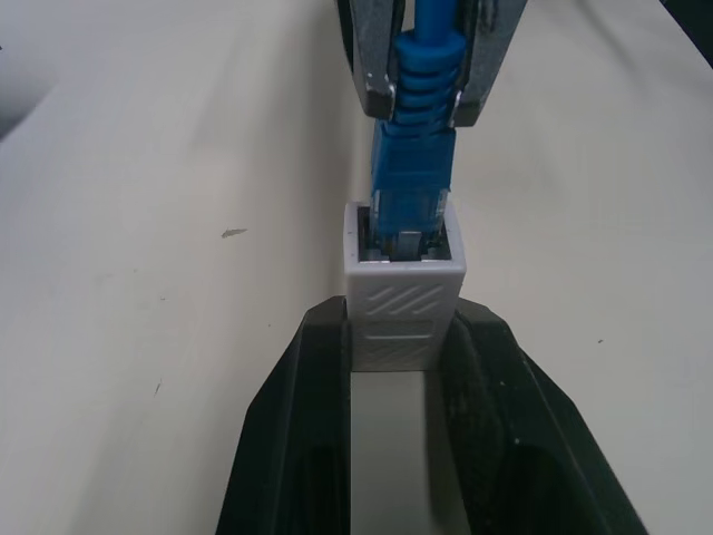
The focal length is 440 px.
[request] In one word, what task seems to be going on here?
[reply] Insertion
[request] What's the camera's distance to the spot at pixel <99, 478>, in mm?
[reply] 85
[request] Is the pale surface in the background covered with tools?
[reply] No, there are only small marks on it.
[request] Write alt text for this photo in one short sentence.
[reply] A metal gripper holds a blue cable plug at the opening of a white coupler gripped by black jaws.
